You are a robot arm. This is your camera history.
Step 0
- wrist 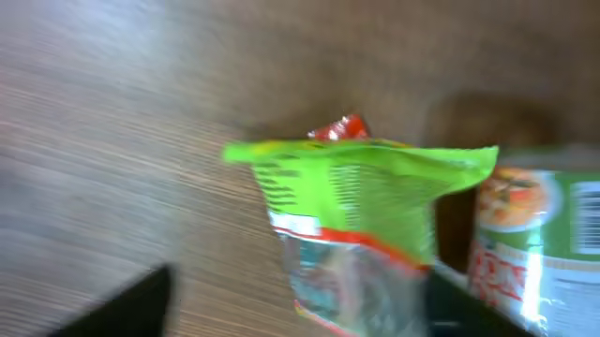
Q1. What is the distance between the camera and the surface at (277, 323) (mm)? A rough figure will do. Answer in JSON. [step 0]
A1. {"result_mm": 258}

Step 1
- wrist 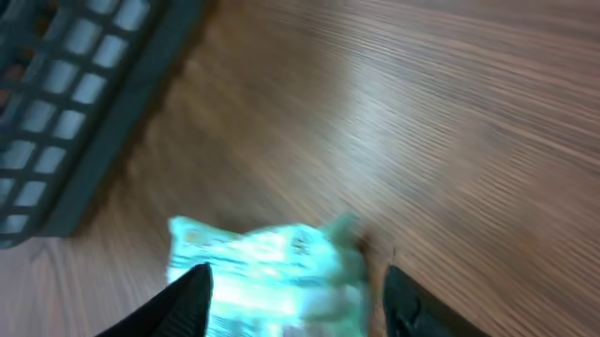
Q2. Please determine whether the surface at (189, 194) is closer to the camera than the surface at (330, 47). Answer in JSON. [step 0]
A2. {"result": false}

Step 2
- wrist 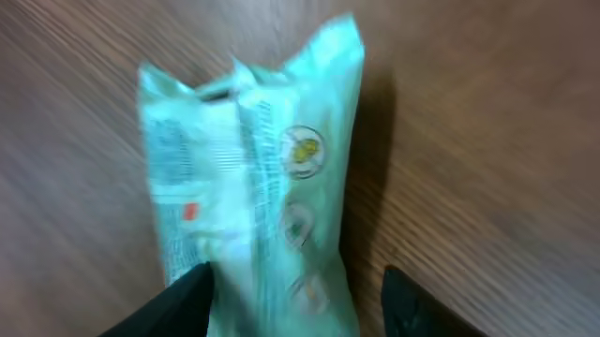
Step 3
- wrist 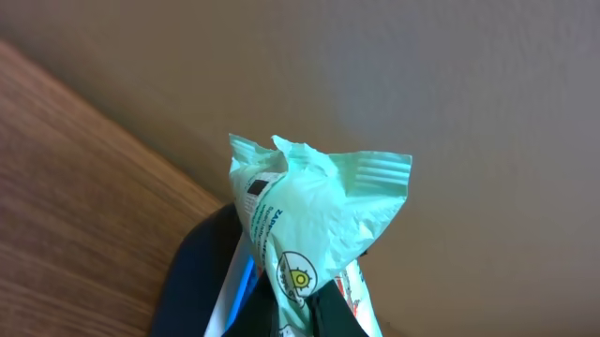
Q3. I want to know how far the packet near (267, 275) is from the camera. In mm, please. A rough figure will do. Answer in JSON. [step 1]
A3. {"result_mm": 144}

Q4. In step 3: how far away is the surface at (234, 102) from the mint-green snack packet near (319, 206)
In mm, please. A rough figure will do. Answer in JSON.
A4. {"result_mm": 140}

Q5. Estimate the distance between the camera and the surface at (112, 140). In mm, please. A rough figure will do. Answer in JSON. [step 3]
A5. {"result_mm": 194}

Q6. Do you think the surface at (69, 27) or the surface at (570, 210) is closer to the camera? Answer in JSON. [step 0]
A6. {"result": "surface at (570, 210)"}

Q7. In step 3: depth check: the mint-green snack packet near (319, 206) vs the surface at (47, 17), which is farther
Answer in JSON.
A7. {"result": "surface at (47, 17)"}

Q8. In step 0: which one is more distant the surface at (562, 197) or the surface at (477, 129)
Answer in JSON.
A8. {"result": "surface at (477, 129)"}

